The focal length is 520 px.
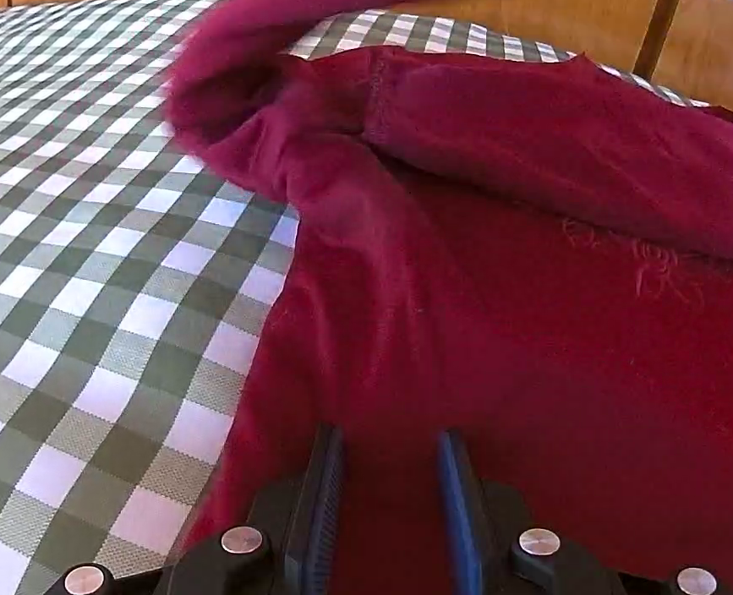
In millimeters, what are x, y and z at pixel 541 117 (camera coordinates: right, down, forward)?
(77, -81, 214)

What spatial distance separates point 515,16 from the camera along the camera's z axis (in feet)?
1.417

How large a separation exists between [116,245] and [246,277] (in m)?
0.049

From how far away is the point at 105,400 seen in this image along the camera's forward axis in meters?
0.115

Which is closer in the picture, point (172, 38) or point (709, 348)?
point (709, 348)

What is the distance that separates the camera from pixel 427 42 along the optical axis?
1.135 feet

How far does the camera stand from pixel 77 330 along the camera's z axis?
13.0 centimetres

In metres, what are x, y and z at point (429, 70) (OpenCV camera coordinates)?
(0.028, -0.102, 0.218)

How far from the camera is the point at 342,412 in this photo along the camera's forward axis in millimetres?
124

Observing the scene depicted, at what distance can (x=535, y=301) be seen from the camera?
0.522 feet

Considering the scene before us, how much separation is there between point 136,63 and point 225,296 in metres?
0.241

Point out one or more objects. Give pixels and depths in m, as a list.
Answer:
- shirt (688, 395): 0.138 m

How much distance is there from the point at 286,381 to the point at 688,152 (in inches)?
8.92

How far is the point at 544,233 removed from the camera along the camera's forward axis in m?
0.187

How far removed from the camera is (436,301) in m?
0.148

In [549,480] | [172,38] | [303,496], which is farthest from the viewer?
[172,38]

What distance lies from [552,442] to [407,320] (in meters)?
0.051

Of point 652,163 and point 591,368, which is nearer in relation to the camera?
point 591,368
